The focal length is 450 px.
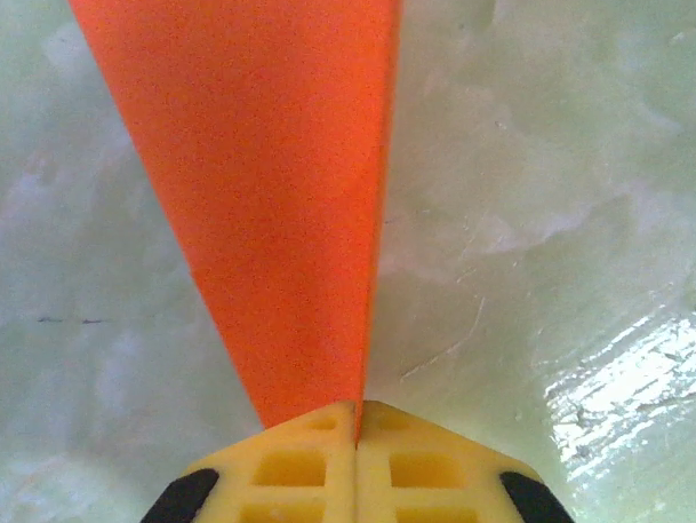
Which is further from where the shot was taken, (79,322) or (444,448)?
(79,322)

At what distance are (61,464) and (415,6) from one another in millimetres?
143

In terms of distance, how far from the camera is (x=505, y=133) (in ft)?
0.316

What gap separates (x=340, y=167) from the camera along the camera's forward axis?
100 millimetres

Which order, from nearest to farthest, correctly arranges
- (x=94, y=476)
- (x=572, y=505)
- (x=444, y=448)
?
(x=444, y=448) → (x=572, y=505) → (x=94, y=476)

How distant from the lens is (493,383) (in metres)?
0.098

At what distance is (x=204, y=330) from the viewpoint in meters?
0.110

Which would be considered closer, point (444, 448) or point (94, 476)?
point (444, 448)

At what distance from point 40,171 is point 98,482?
8.2cm

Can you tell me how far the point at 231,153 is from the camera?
4.06 inches

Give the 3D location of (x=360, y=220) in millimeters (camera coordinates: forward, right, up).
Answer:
(100, 3, 9)

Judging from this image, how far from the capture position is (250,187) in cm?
10.2

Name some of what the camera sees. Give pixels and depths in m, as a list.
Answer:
- paper (261, 189): 0.102 m

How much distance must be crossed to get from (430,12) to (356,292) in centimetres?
6.5

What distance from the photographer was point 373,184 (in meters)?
0.100

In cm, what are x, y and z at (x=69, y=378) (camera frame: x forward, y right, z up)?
(11.7, -7.3, -3.0)

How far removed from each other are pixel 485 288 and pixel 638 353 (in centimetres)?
3.4

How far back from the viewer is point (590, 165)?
0.306 ft
